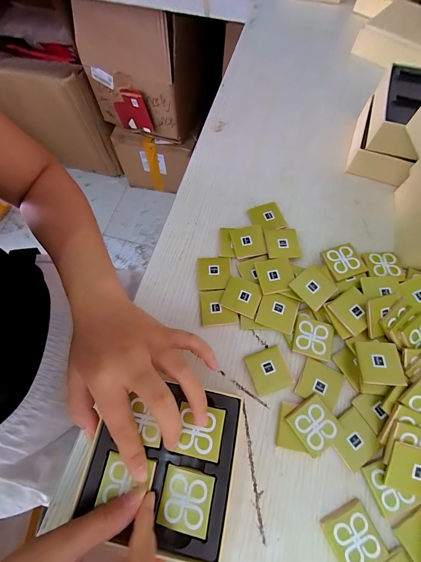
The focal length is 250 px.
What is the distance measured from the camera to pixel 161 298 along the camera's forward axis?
0.259 metres

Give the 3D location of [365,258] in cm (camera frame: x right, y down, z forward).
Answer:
(16.4, -2.3, 26.8)

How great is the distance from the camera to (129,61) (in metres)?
0.773

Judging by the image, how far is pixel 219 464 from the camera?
7.02 inches

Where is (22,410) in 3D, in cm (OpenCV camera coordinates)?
(-23.0, 15.9, 29.8)

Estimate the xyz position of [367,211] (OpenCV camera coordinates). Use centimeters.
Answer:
(18.2, -7.9, 29.8)

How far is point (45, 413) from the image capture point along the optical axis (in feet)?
1.009

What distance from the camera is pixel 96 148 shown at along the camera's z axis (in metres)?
1.076

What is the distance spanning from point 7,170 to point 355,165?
379 millimetres

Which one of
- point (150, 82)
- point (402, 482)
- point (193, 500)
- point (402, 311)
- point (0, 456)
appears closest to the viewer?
point (193, 500)

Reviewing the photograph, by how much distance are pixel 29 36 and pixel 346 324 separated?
4.665 ft

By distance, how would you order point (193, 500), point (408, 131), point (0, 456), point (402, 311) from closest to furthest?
1. point (193, 500)
2. point (402, 311)
3. point (408, 131)
4. point (0, 456)

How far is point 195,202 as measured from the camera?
0.308 meters

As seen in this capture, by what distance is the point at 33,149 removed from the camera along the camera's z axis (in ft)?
0.869

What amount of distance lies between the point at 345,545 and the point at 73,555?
0.188 meters

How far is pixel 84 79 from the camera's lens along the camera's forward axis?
0.897m

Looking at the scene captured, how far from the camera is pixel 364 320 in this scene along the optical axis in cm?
23.5

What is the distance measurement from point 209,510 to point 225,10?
0.843m

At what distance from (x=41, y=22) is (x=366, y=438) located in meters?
1.499

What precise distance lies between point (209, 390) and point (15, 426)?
271 millimetres

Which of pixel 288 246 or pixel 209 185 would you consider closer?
pixel 288 246

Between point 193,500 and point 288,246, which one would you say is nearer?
point 193,500

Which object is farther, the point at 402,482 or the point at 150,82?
the point at 150,82
